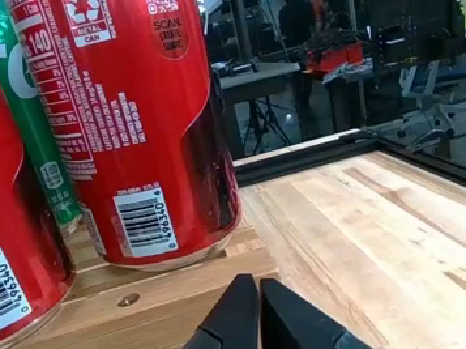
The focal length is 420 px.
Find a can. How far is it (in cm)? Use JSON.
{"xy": [111, 41], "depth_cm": 13.5}
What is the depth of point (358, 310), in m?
0.379
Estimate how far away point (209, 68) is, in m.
0.164
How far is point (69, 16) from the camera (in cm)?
13.5
